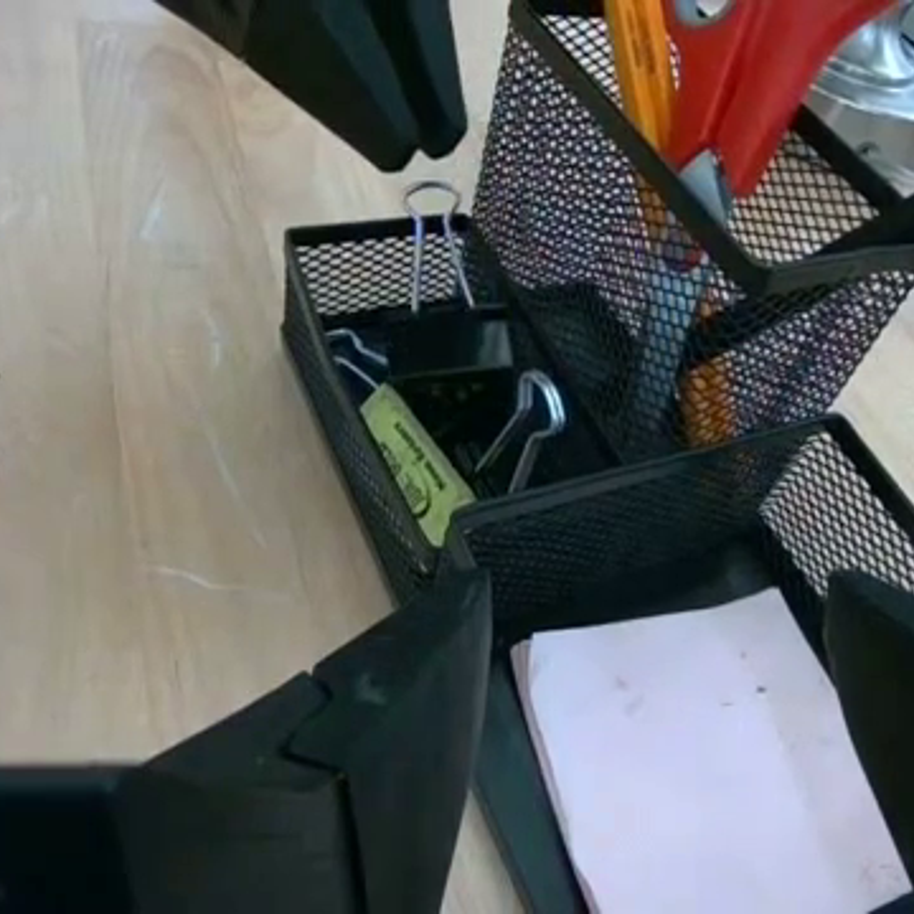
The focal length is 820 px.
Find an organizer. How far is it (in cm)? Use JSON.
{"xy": [803, 290], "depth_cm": 15.3}
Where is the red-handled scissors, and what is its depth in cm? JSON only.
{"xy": [752, 49], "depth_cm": 18.4}
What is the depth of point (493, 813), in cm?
16.7
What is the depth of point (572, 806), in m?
0.170
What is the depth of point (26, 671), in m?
0.163
